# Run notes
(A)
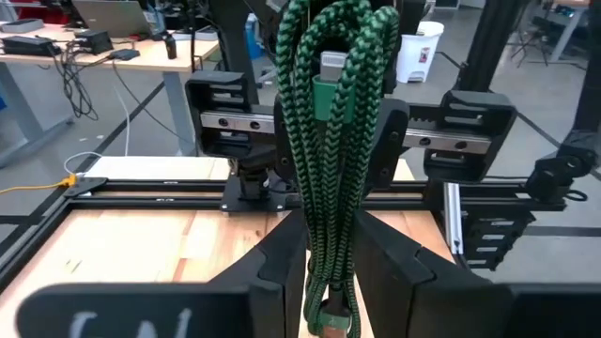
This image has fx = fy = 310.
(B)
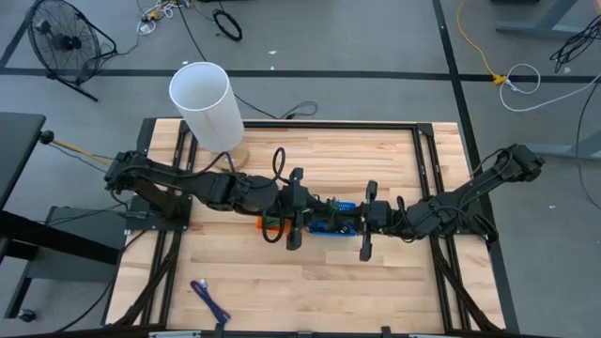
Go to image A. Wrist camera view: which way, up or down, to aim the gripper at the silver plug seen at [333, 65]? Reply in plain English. Up in the wrist-cam view.
